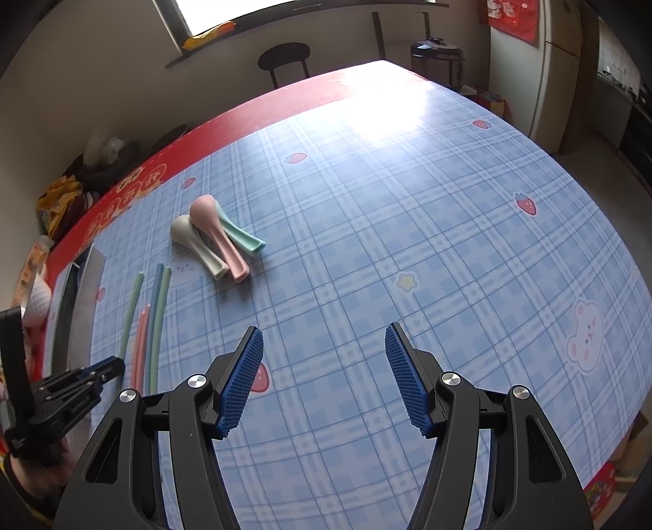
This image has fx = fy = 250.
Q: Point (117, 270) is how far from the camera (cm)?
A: 28.4 cm.
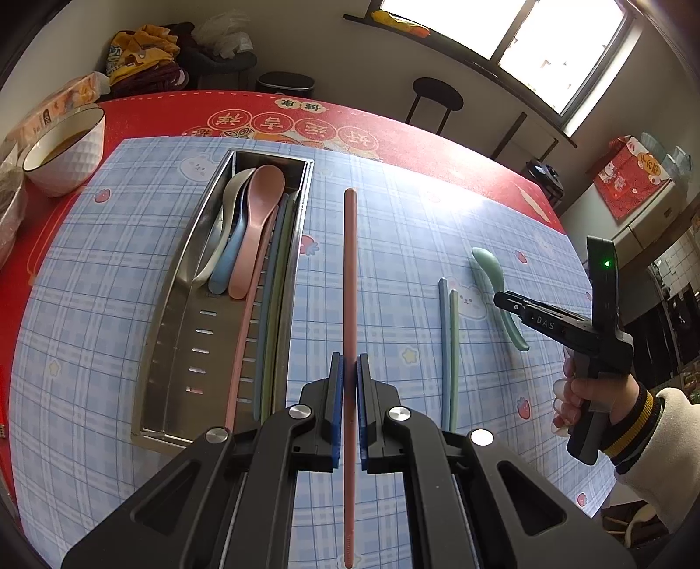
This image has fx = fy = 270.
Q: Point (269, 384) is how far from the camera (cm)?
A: 18.0 cm.
